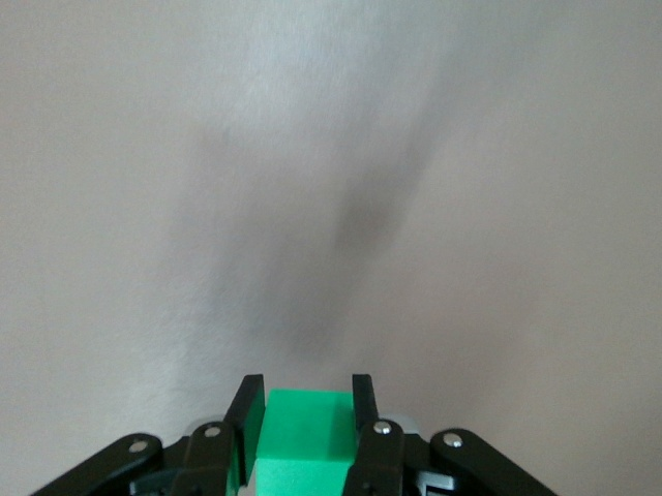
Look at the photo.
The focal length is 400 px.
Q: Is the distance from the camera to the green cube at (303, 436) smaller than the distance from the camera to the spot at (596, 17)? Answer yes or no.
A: yes
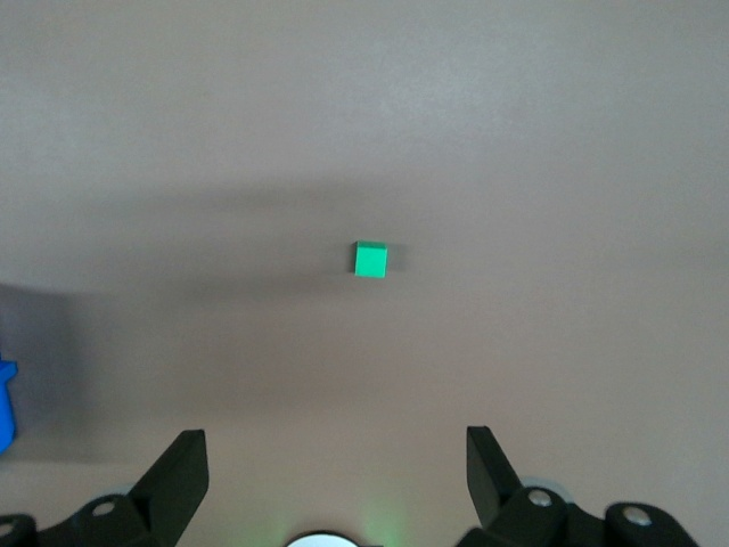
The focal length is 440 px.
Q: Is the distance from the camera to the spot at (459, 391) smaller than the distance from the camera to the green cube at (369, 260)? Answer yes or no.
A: no
